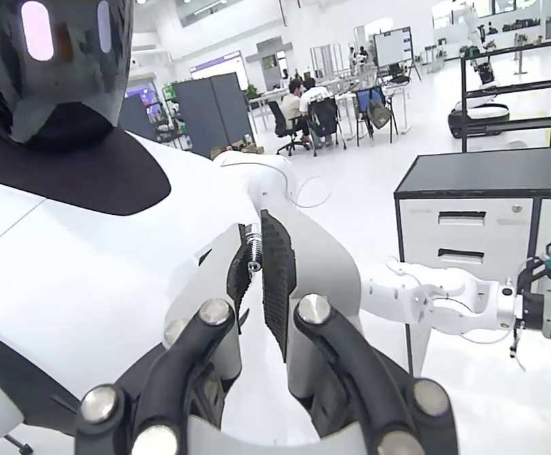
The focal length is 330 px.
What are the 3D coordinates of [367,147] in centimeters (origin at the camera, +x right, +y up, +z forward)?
(124.1, 110.5, 452.4)

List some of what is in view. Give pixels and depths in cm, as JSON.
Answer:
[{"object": "grey cabinet", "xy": [549, 203], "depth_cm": 75.8}]

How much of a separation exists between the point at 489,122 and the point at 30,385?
127.50 inches

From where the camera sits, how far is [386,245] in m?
2.45

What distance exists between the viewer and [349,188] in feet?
11.66

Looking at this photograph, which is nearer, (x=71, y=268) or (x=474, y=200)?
(x=71, y=268)

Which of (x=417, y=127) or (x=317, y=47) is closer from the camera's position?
(x=417, y=127)

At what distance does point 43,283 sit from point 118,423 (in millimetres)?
218

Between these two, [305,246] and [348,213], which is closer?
[305,246]

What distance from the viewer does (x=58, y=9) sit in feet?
0.72

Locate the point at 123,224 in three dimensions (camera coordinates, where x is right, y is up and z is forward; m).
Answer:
(-0.127, 0.001, 0.270)

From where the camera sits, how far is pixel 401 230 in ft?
3.30

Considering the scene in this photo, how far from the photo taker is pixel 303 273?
0.10 meters

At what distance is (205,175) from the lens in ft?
1.19

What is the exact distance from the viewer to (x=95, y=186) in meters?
0.28

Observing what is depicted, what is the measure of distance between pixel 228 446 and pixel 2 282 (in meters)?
0.25

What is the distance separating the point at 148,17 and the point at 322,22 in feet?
10.38

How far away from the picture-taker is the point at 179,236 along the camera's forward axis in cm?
28.5
